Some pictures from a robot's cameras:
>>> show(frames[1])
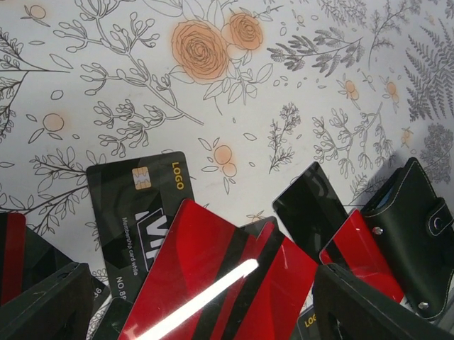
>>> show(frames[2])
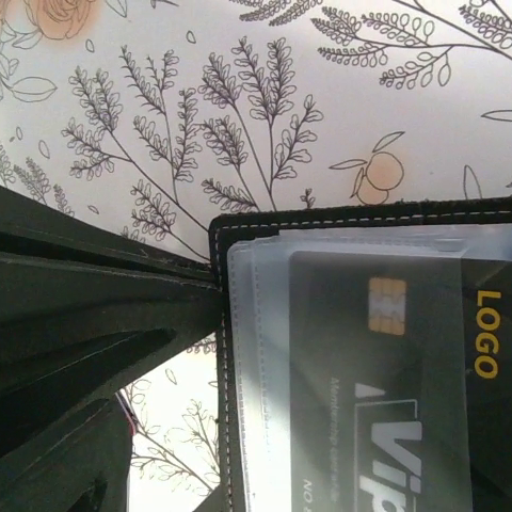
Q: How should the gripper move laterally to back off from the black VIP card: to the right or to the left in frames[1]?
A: Right
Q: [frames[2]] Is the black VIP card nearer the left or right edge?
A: Right
